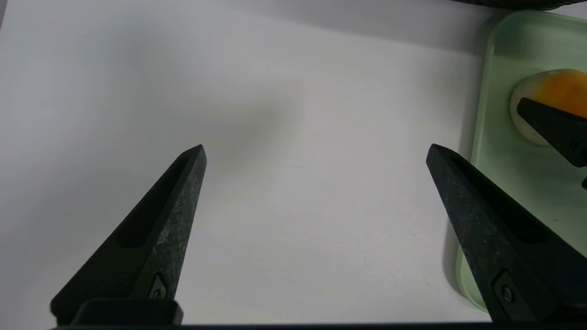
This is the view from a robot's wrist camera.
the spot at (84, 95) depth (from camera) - 26.3 centimeters.
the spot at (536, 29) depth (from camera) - 27.4 centimeters.
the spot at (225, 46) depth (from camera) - 26.9 centimeters.
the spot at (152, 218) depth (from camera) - 8.3 centimeters.
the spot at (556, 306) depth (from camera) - 6.1 centimeters.
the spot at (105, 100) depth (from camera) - 26.3 centimeters.
